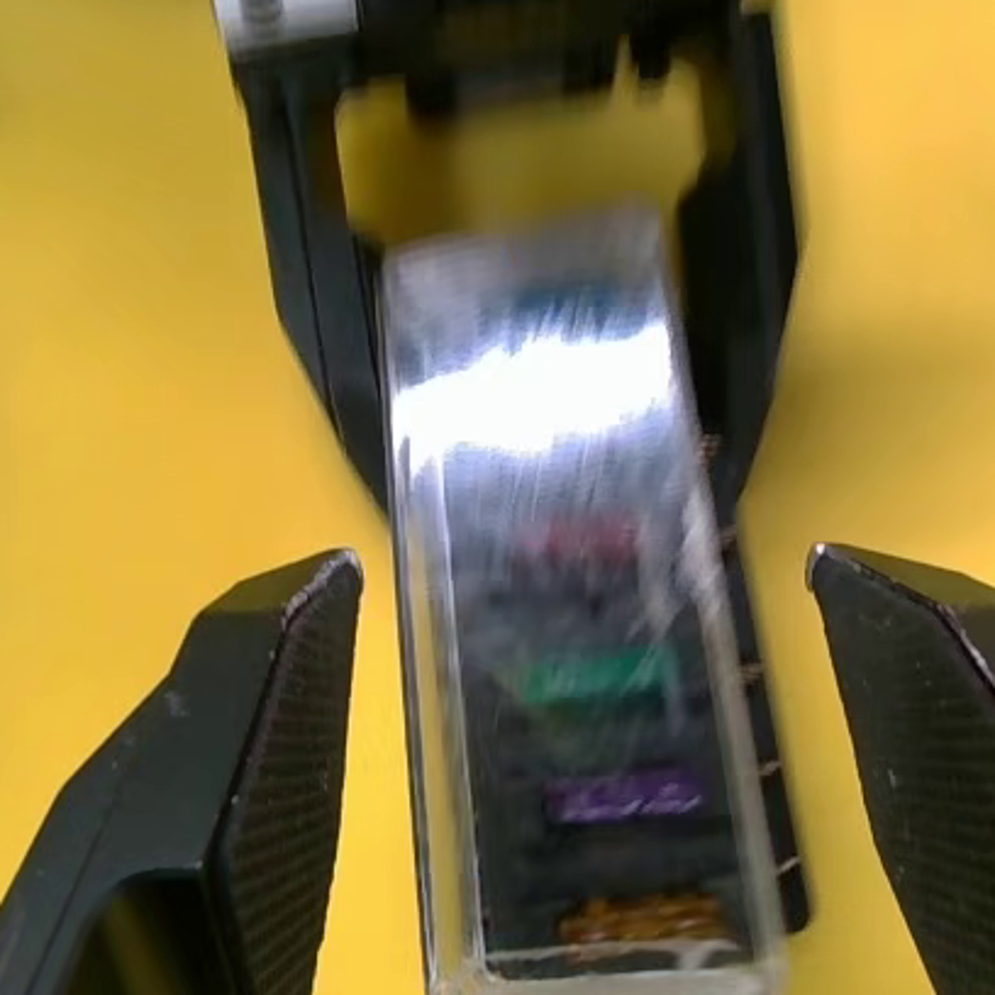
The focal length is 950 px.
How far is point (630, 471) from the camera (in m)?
0.121
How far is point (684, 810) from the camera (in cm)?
10.8
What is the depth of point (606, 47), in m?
0.143
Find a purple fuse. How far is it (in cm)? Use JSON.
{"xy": [666, 793], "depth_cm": 10.9}
